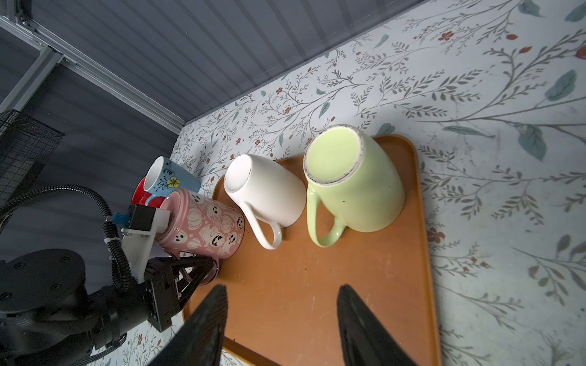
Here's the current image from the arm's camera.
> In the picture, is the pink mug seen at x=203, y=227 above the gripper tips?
yes
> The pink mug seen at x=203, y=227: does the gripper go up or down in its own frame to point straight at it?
down
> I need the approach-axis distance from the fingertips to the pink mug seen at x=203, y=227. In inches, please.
7.2 in
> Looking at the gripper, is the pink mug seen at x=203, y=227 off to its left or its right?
left
